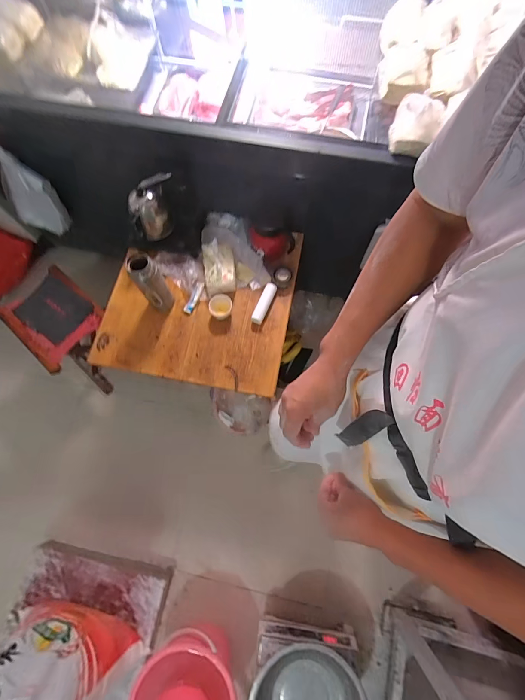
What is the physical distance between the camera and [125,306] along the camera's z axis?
3.483 ft

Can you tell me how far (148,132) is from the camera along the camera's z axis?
90.2 cm

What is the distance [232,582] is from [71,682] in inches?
22.28

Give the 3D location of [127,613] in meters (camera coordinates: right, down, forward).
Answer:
(-0.487, 0.948, 1.178)

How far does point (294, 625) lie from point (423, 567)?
102.2 centimetres

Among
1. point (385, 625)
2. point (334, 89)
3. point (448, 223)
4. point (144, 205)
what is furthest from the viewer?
point (334, 89)

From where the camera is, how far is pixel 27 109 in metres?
0.88

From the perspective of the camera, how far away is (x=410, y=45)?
3.159ft

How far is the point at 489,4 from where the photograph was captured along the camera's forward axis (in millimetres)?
971

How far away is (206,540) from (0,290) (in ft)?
5.20

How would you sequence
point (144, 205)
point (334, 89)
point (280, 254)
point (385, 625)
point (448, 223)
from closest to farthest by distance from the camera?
point (448, 223), point (144, 205), point (280, 254), point (385, 625), point (334, 89)

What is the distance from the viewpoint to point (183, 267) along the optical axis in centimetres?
111.3

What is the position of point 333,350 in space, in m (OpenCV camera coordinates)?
(0.102, 0.001, 0.467)

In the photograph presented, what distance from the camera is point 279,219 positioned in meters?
1.18

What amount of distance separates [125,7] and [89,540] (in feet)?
6.54

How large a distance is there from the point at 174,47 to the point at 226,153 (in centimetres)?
87.1

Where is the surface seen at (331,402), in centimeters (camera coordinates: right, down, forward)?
(10.1, 7.6, 47.0)

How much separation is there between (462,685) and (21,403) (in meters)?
2.10

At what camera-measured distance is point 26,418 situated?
4.744 ft

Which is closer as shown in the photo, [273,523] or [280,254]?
[280,254]

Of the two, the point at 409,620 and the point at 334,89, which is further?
the point at 334,89

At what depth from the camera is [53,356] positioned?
3.865 feet

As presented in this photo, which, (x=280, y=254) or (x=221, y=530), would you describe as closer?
(x=280, y=254)
